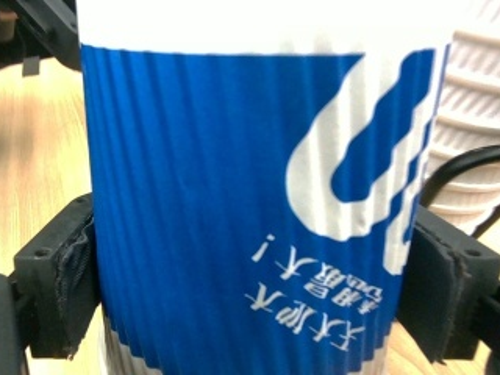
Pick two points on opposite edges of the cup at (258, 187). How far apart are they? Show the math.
Real span ≈ 5.6 cm
Endpoints: (94, 187), (419, 187)
Apparent span = 419 - 94 = 325 px
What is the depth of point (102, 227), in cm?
6.5
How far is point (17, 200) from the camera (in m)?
0.276
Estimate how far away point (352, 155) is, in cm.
4.7
